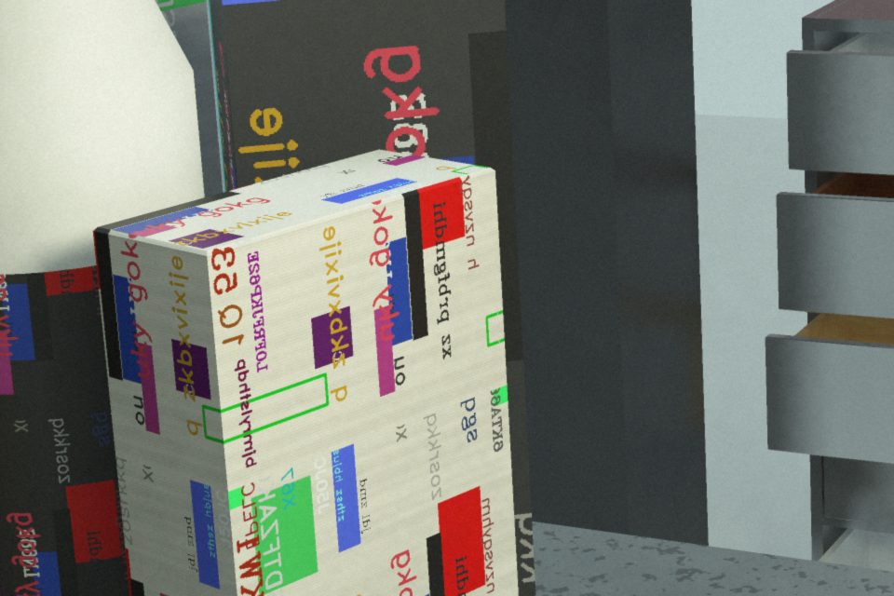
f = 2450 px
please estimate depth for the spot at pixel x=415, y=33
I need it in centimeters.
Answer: 61.1 cm
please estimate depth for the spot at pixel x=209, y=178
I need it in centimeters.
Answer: 73.9 cm
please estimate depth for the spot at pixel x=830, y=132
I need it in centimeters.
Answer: 248.1 cm
